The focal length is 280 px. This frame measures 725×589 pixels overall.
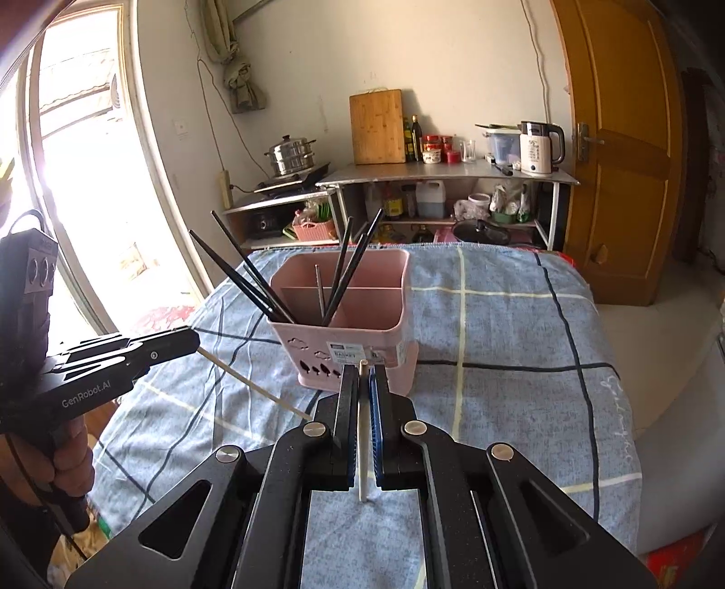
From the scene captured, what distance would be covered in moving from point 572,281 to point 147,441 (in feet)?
2.472

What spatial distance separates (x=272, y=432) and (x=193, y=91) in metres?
1.732

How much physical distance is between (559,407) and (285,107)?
193.2 cm

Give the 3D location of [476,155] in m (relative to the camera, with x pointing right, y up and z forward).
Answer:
(0.630, 0.812, 1.275)

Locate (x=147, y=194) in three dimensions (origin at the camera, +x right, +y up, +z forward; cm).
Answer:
(-118.6, 61.0, 112.1)

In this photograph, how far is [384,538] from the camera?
0.597ft

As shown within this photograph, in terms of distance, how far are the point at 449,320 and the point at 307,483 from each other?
35.6 cm

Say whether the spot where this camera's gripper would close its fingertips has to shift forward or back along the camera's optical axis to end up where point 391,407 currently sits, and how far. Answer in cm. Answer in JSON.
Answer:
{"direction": "back", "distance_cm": 3.7}

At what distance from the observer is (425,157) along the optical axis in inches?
50.52

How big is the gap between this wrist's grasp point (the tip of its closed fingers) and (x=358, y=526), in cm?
18.0

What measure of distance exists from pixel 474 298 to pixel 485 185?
50.69 inches

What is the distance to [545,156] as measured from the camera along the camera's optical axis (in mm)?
829

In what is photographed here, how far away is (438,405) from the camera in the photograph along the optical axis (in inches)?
11.29

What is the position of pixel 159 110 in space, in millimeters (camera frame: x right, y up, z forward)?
(-1027, 992, 874)

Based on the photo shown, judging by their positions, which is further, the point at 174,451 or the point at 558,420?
the point at 174,451

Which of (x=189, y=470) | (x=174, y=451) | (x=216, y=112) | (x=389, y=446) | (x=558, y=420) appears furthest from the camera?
(x=216, y=112)

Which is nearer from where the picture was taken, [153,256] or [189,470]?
[189,470]

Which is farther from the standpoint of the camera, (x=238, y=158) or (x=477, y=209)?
(x=238, y=158)

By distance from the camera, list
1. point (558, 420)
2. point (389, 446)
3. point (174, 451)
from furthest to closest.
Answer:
point (174, 451), point (558, 420), point (389, 446)

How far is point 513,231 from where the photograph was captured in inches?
50.33

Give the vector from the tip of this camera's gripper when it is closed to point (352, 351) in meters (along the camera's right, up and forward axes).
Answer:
(-0.009, -0.011, 0.149)

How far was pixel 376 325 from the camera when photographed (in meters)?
0.300

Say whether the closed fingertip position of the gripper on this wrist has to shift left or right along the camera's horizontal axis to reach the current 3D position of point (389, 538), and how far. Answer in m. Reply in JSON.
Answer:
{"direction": "right", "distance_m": 0.024}

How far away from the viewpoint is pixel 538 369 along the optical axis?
0.287 m

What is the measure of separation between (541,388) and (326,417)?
0.951 ft

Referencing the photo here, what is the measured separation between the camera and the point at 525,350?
31.4cm

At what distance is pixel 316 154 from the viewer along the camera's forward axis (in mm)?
1574
